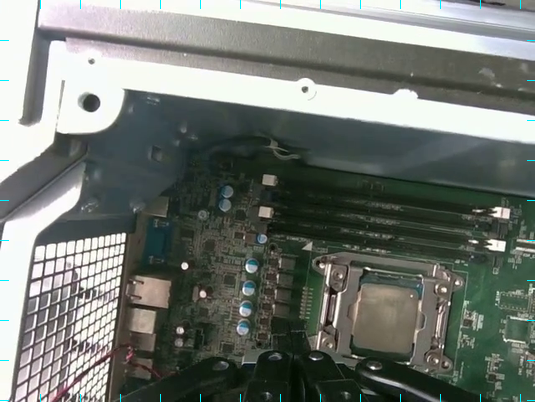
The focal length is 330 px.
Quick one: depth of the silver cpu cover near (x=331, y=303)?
From the viewpoint of this photo, the silver cpu cover near (x=331, y=303) is 8.6 inches away.
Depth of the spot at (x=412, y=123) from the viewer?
Relative to the camera, the spot at (x=412, y=123) sits at a depth of 3.0 inches.
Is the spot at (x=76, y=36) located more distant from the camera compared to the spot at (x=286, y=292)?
Nope
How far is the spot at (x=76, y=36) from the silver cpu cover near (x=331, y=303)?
The spot at (x=76, y=36) and the silver cpu cover near (x=331, y=303) are 7.8 inches apart.
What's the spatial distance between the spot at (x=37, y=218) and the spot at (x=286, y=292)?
In the real scene, the spot at (x=37, y=218) and the spot at (x=286, y=292) are separated by 6.2 inches, point to point.
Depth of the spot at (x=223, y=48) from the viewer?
The spot at (x=223, y=48) has a depth from the camera of 2.9 inches.
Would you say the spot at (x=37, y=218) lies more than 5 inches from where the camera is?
Nope
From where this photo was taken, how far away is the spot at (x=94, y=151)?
The range from the camera to the spot at (x=94, y=151) is 3.7 inches.
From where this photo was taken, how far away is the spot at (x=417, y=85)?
The image puts the spot at (x=417, y=85) at a depth of 3.0 inches.
